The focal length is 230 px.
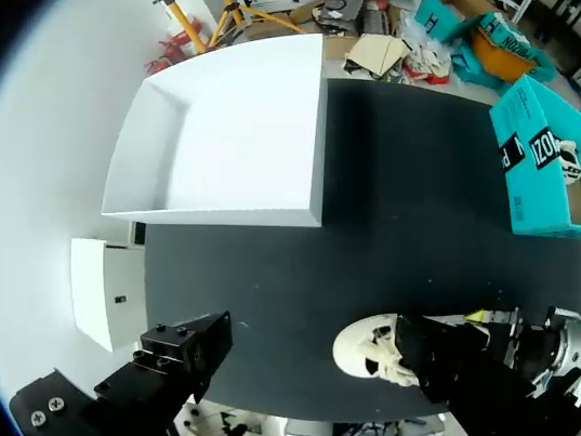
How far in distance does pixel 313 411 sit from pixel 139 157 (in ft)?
2.002

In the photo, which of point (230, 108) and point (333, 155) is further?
point (230, 108)

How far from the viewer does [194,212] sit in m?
0.275

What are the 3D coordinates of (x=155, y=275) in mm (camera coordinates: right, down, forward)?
(-295, 116, 420)

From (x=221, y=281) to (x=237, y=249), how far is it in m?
0.067

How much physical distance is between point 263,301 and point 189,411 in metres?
1.561

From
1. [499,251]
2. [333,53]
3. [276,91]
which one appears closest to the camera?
[499,251]

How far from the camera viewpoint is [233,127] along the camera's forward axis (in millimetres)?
430

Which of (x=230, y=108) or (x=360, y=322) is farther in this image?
(x=230, y=108)

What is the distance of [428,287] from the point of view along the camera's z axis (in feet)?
1.019

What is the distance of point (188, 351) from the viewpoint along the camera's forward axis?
6.6cm

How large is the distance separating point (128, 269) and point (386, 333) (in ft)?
3.187

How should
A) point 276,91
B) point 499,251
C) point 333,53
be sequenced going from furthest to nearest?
point 333,53 → point 276,91 → point 499,251

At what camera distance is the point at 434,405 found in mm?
259

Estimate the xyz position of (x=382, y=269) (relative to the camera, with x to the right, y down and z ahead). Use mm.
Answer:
(144, 81, 333)

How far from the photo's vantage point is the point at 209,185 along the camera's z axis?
0.420 metres

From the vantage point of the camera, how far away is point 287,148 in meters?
0.397

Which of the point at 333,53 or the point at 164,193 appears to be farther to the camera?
the point at 333,53

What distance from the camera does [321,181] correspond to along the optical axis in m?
0.354

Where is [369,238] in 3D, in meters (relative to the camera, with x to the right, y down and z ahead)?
(0.124, 0.032, 0.345)

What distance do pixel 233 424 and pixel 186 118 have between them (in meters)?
1.661

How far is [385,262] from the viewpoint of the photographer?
0.334m

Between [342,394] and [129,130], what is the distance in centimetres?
64.5
